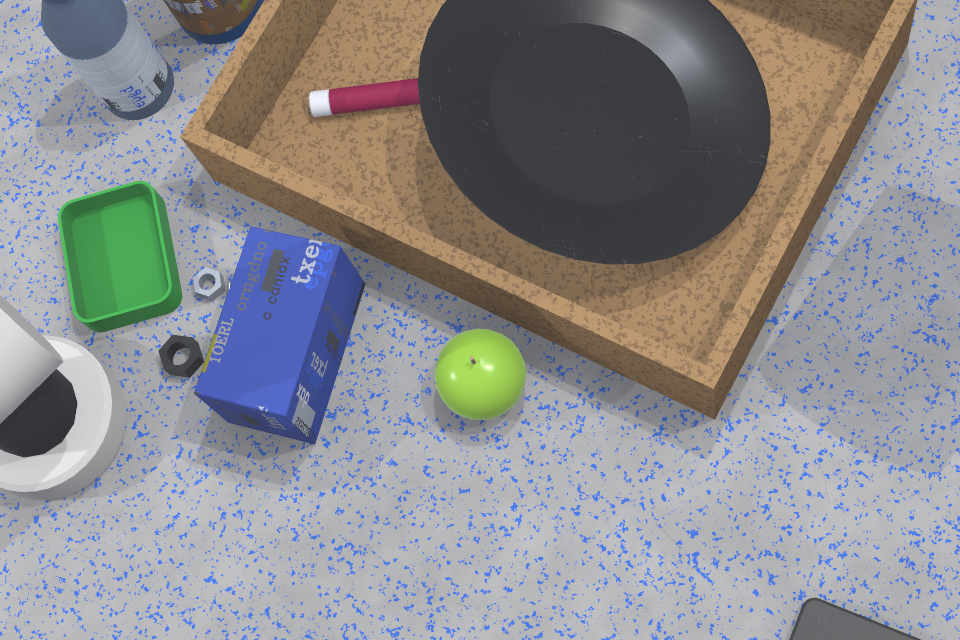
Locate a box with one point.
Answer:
(281,335)

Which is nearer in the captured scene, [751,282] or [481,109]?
[751,282]

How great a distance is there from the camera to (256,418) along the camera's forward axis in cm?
104.9

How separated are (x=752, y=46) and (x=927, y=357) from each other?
253 mm

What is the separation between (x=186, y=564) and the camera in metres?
1.070

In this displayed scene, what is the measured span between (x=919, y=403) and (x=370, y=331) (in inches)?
14.52

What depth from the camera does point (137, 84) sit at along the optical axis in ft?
3.739

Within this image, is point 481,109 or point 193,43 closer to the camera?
point 481,109

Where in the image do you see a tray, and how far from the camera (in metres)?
(119, 257), 1.145 metres

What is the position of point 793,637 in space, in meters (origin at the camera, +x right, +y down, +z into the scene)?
(0.193, 0.196, 0.985)

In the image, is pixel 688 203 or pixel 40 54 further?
pixel 40 54

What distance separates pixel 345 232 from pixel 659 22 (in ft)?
0.874

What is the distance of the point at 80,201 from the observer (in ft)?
3.752

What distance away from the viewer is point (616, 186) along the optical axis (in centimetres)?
107.4

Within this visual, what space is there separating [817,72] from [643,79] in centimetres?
12.1

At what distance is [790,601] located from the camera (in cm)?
100.4

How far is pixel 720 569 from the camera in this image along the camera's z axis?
101.7cm

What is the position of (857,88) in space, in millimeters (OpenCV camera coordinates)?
(242, -148, 1024)

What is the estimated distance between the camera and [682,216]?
3.493 ft
